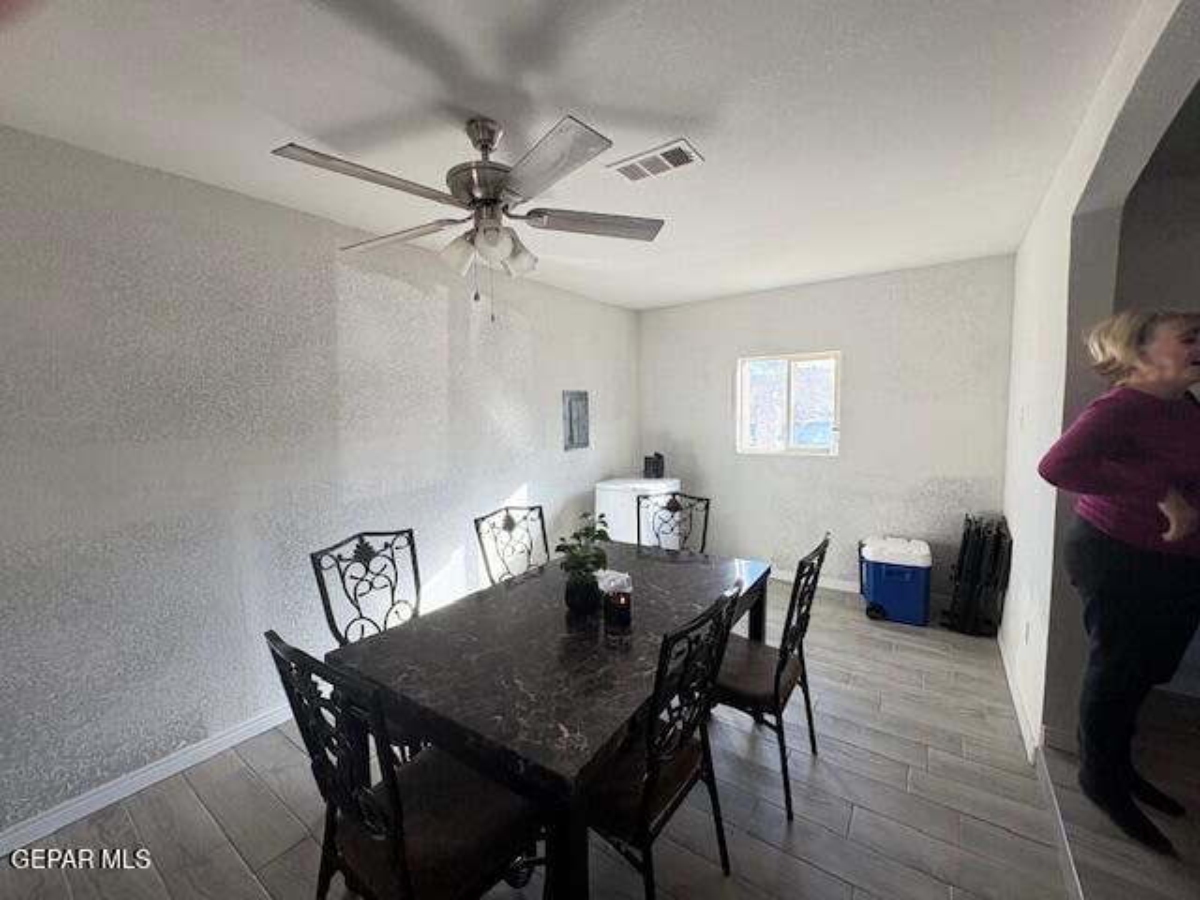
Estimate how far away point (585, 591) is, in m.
1.827
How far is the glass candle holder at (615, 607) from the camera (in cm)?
174.0
